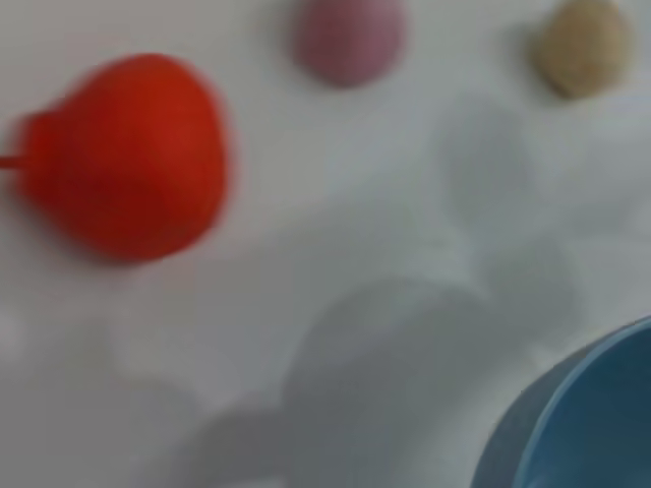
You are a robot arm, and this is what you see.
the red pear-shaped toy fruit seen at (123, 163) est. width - 8.3cm
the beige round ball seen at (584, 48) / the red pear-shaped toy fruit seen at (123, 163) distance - 28.5cm
